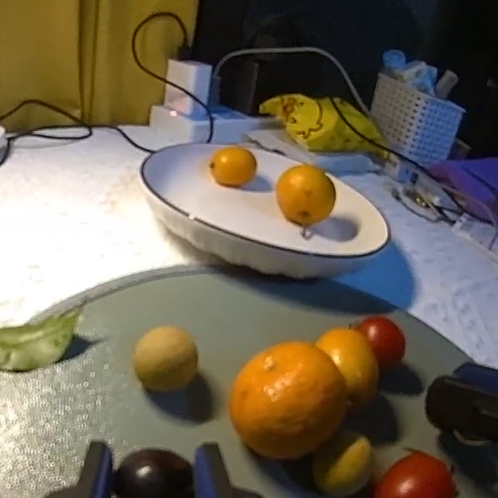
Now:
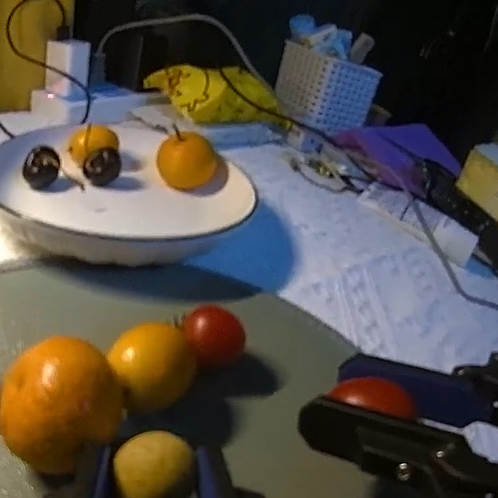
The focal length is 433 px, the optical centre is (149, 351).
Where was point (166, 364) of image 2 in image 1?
[363, 362]
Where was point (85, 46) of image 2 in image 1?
[208, 67]
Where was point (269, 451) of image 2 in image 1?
[424, 441]
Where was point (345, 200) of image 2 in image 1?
[442, 229]
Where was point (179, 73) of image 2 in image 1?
[294, 101]
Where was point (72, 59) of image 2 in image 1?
[196, 79]
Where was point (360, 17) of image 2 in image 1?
[426, 47]
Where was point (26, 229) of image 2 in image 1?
[207, 236]
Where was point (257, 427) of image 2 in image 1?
[413, 421]
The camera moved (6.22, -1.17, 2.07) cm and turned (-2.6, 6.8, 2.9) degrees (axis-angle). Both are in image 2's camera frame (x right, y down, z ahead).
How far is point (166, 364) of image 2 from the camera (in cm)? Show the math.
Same point in image 1: (363, 362)
Lens distortion: too large to triangulate
Depth by eye ≈ 15.1 cm
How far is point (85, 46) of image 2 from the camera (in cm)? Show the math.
Same point in image 1: (208, 67)
Lens distortion: too large to triangulate
Depth by eye ≈ 33.4 cm
